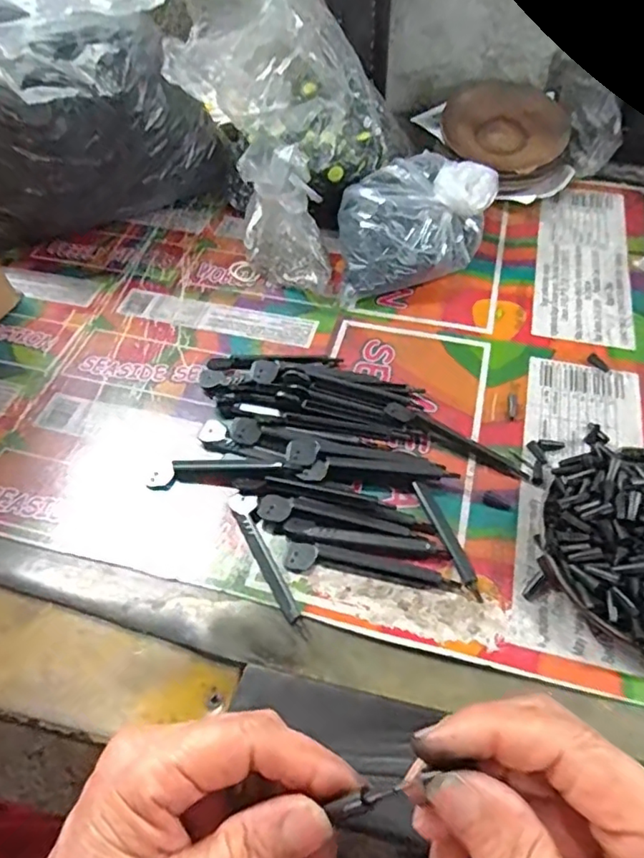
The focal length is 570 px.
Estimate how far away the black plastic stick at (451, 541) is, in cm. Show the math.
Endpoints: (417, 482), (482, 602)
Physical size ~ 7.5 cm
Apparent size = sqrt((482 - 417)**2 + (602 - 482)**2) = 136 px
Distance from the camera = focal length * physical size / apparent size = 570 * 7.5 / 136 = 31.4 cm
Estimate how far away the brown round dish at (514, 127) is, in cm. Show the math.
Endpoints: (442, 127), (571, 127)
Physical size ~ 12.0 cm
Apparent size = 571 - 442 = 129 px
Distance from the camera = focal length * physical size / apparent size = 570 * 12.0 / 129 = 53.0 cm
